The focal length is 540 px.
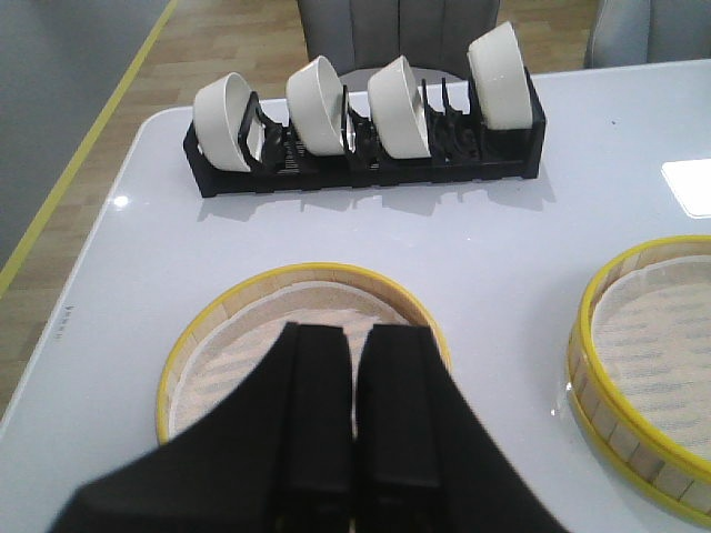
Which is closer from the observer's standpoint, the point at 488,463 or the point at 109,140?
the point at 488,463

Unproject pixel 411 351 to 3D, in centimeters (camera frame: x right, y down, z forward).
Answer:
(1.1, 2.1, 10.5)

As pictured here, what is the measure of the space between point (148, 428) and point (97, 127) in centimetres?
214.7

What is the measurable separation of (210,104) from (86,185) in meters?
1.632

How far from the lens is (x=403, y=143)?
0.603 meters

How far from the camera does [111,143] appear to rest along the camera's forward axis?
7.188ft

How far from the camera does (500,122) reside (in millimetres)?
598

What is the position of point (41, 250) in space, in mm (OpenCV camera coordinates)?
(-1025, 27, 1789)

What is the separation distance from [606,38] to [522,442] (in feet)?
2.128

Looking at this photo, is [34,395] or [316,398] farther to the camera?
[34,395]

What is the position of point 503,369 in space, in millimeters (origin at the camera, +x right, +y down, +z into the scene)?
(124, 107, 462)

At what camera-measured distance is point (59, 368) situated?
506 mm

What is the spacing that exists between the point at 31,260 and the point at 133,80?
3.736ft

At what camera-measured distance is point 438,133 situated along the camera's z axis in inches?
26.06

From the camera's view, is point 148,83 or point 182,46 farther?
point 182,46

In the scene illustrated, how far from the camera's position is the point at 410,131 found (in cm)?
58.7

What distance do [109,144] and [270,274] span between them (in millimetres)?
1979

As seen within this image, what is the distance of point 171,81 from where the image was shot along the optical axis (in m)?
2.503

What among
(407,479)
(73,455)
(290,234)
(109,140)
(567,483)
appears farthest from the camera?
(109,140)

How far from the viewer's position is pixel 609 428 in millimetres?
384

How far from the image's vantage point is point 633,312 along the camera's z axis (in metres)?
0.453

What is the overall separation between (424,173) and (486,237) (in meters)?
0.109

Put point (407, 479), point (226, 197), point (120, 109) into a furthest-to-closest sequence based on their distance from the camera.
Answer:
point (120, 109) > point (226, 197) > point (407, 479)
